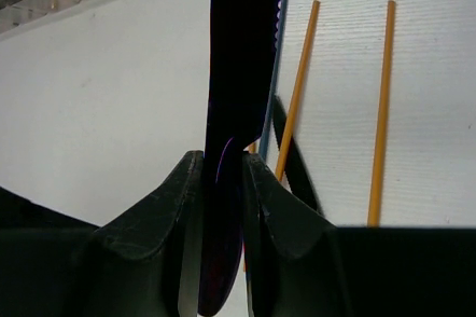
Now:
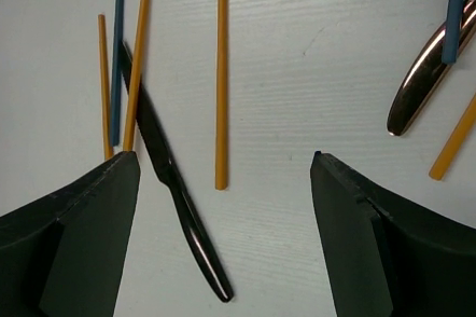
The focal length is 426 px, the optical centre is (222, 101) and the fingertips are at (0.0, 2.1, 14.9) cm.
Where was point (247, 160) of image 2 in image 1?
[401, 218]
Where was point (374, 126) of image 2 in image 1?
out of view
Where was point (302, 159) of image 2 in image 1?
[459, 224]
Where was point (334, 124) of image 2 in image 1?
out of view
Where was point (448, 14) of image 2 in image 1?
out of view
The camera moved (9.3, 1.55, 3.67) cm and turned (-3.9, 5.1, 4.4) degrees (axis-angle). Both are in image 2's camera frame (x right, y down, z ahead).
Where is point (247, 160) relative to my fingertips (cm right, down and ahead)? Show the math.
Match in image 1: (401, 218)
Lens distortion: small
With the camera's turn undone = (401, 218) rotated by (3.9, -5.1, -4.4) degrees = (363, 172)
Disparity in x = 363 - 247 = 116 px
Pixels from centre = 363 - 222 = 141 px
Depth = (focal length * move right - pixels from centre * move ahead) / disparity = (426 * 9.3 - 141 * 3.67) / 116 = (3961.8 - 517.47) / 116 = 3444.33 / 116 = 29.7 cm
Right of the camera = (x - centre x) * depth / focal length = (247 - 222) * 29.7 / 426 = 1.7 cm
Down from the camera = (y - centre y) * depth / focal length = (160 - 101) * 29.7 / 426 = 4.1 cm
Offset = (right, down, depth) - fingertips = (1.7, 4.1, 29.7) - (0.0, 2.1, 14.9) = (1.7, 2.0, 14.8) cm
Would the fingertips close on that exact spot? no
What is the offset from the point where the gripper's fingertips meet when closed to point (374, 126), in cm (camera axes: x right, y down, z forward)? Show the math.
Match in image 1: out of view, so can't triangulate
Estimated depth: about 25.1 cm
Right of the camera = (x - centre x) * depth / focal length = (374 - 222) * 25.1 / 426 = 9.0 cm
Down from the camera = (y - centre y) * depth / focal length = (126 - 101) * 25.1 / 426 = 1.5 cm
Offset = (right, down, depth) - fingertips = (9.0, 1.5, 25.1) - (0.0, 2.1, 14.9) = (9.0, -0.6, 10.2) cm
Would the fingertips close on that exact spot? no
